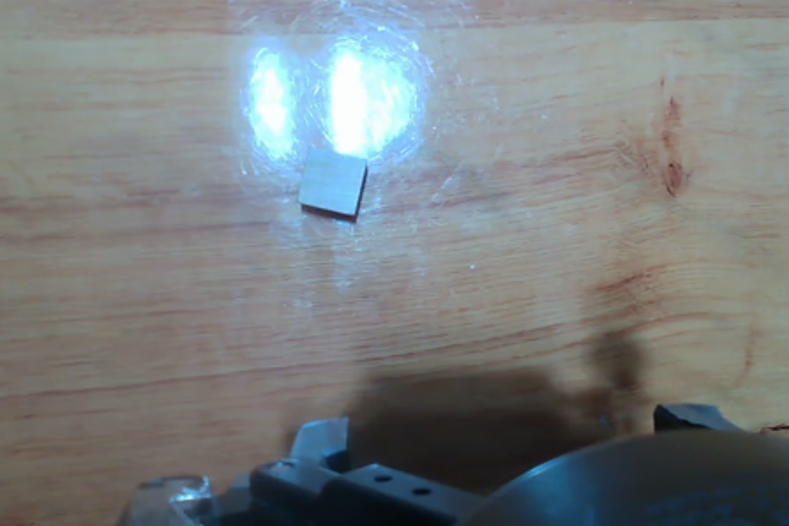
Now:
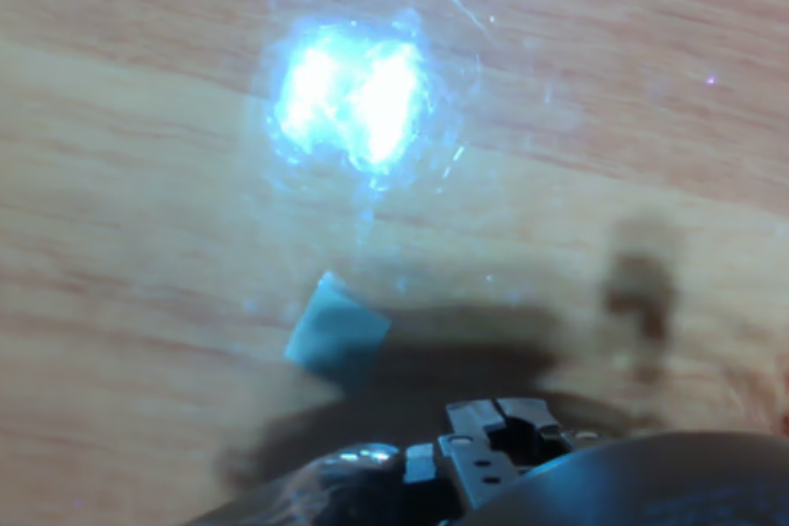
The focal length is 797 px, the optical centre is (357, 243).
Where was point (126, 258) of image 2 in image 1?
[170, 172]
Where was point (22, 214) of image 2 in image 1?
[89, 160]
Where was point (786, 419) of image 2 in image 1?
[666, 165]
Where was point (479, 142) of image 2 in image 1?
[398, 25]
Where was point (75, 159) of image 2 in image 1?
[116, 111]
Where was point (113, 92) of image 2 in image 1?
[131, 57]
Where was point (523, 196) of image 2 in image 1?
[439, 56]
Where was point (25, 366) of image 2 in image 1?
[119, 267]
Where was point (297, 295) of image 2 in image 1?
[298, 168]
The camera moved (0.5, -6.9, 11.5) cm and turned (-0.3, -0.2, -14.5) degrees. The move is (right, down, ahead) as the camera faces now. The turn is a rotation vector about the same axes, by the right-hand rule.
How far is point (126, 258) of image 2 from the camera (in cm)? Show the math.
Match in image 1: (170, 172)
Lens distortion: small
Without the rotation = (170, 172) rotated by (0.3, 0.2, 14.5) degrees = (197, 124)
Disparity in y = 124 - 258 = -134 px
Pixels from centre = 124 - 243 = -119 px
Depth = (focal length * move down - pixels from centre * move ahead) / disparity = (797 * (-6.9) - (-119) * 11.5) / (-134) = (-5499.3 - (-1368.5)) / (-134) = -4130.8 / (-134) = 30.8 cm
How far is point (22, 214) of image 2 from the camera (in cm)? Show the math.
Match in image 1: (89, 160)
Lens distortion: small
Without the rotation = (89, 160) rotated by (0.3, 0.2, 14.5) degrees = (122, 92)
Disparity in y = 92 - 214 = -122 px
Pixels from centre = 92 - 243 = -151 px
Depth = (focal length * move down - pixels from centre * move ahead) / disparity = (797 * (-6.9) - (-151) * 11.5) / (-122) = (-5499.3 - (-1736.5)) / (-122) = -3762.8 / (-122) = 30.8 cm
